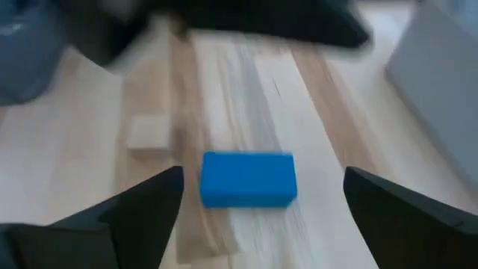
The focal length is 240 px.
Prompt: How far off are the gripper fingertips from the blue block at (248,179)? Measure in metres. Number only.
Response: 0.042

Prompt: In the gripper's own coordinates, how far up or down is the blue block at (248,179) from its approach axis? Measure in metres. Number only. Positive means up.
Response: -0.022

